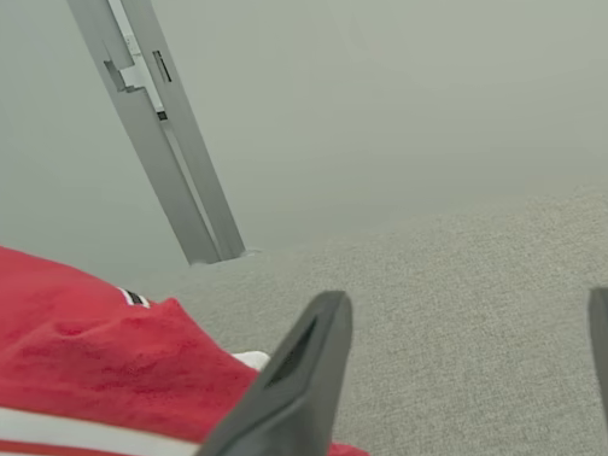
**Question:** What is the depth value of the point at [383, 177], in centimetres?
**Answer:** 76.8

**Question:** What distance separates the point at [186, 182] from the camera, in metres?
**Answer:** 0.792

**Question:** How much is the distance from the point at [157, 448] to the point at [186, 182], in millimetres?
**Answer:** 607

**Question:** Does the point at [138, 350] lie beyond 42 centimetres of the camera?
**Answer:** No.

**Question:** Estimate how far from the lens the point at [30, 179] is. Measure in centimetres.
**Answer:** 80.1

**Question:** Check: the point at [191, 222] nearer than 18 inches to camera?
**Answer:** No.

